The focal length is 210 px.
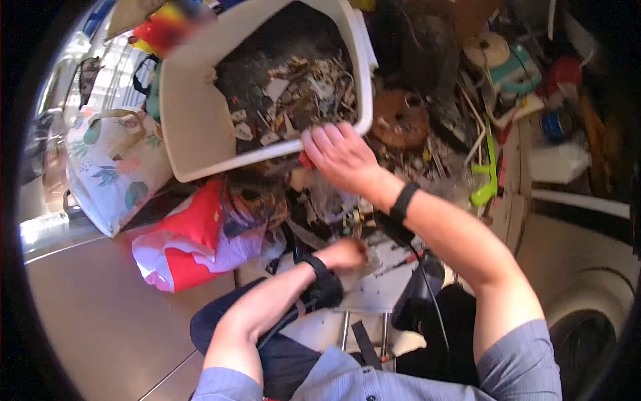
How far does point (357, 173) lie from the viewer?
1.037ft

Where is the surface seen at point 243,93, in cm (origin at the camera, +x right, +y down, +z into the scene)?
(-31.9, -40.5, 59.8)

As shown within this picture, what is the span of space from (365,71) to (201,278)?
53.4cm

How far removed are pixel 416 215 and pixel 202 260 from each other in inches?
16.67

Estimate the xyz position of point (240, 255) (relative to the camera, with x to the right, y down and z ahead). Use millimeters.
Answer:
(-241, 124, 480)

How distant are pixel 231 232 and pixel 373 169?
40.1 centimetres

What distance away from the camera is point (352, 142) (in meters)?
0.311

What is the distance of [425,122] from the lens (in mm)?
502

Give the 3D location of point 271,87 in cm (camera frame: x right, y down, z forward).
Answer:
(-20.4, -39.1, 57.0)

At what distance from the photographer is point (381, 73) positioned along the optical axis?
21.22 inches

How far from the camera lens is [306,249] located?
0.627m

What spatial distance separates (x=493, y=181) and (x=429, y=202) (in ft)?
1.333

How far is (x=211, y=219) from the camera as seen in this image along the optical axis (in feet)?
1.343

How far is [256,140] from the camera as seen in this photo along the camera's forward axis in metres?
0.637

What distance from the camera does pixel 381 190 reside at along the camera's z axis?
1.019 feet

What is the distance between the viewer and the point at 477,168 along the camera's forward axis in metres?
0.478

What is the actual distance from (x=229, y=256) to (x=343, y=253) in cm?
27.7
